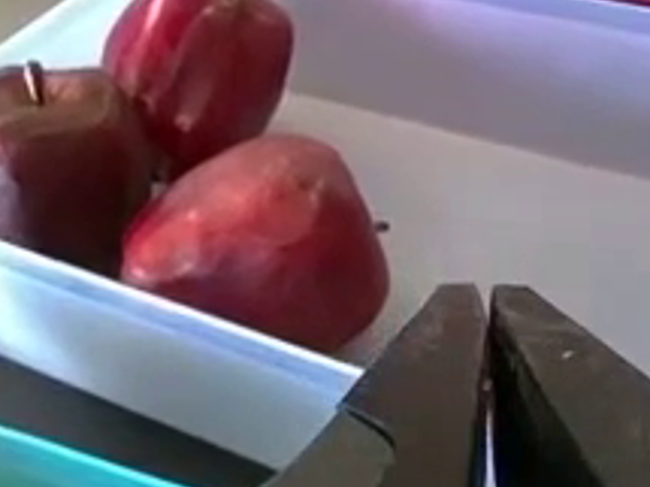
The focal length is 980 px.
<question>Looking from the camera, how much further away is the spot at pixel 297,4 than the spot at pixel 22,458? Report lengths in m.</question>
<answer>approx. 0.169 m</answer>
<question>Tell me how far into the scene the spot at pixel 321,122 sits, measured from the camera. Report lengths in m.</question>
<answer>approx. 0.411 m</answer>
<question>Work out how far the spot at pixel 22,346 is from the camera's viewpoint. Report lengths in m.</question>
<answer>approx. 0.315 m</answer>
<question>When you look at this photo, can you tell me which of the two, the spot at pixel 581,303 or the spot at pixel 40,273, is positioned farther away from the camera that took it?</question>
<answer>the spot at pixel 581,303</answer>
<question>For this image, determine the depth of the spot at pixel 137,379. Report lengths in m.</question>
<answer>approx. 0.288 m</answer>
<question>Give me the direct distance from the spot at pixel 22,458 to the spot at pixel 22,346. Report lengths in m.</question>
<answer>approx. 0.093 m</answer>
